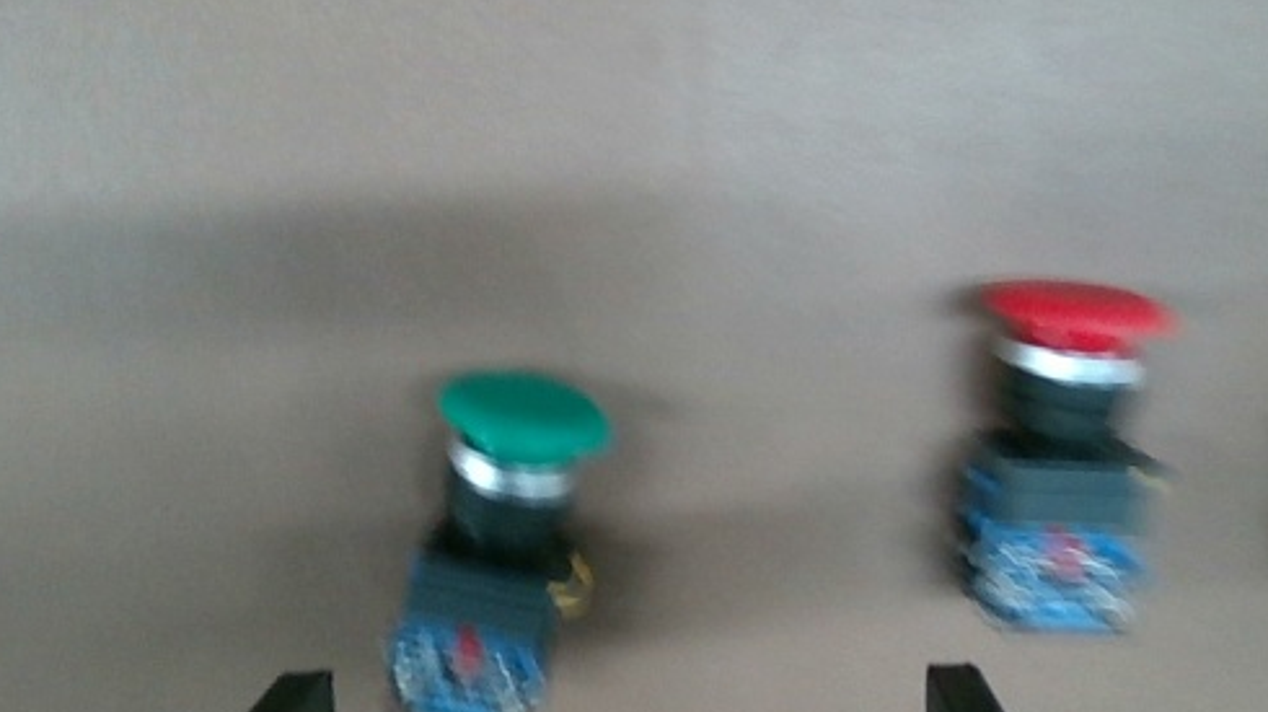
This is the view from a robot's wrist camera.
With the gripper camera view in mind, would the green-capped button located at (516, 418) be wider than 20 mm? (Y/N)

Y

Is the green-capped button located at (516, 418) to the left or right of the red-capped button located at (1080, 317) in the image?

Left

